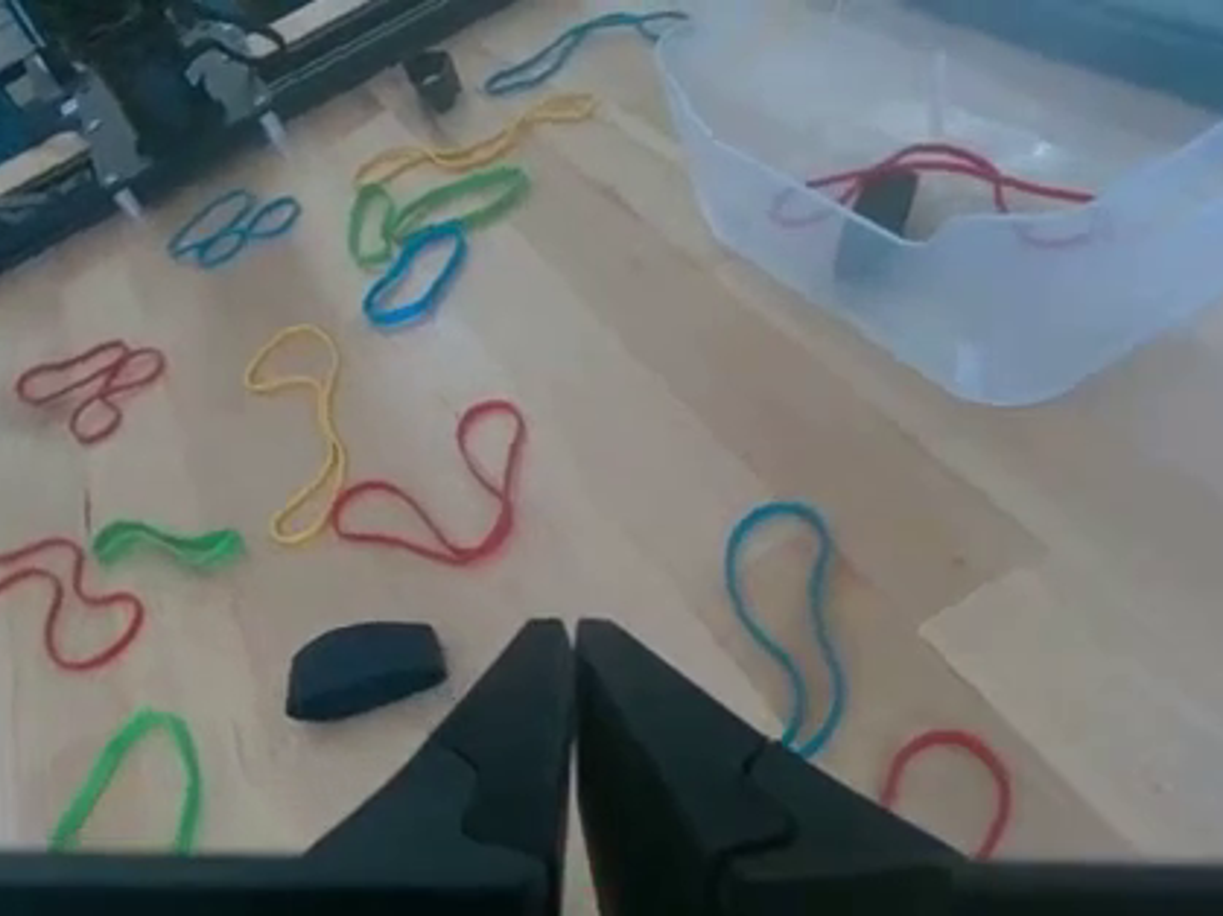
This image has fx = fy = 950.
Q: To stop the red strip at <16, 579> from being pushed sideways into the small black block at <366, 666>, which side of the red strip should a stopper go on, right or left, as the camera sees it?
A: right
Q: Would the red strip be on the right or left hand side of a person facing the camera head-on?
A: right
